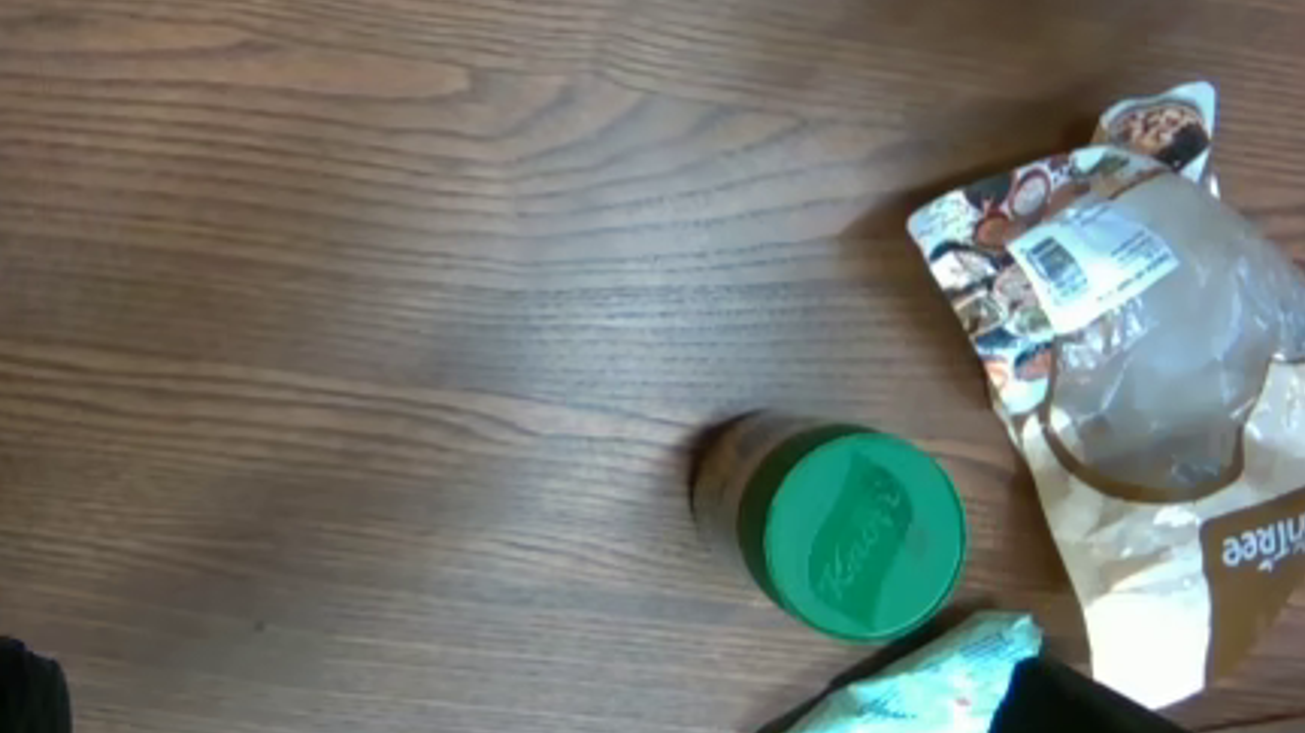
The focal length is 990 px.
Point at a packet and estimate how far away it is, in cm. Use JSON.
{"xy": [1179, 392], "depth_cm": 35.8}
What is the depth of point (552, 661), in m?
0.380
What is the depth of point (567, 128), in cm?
37.6
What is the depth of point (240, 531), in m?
0.369
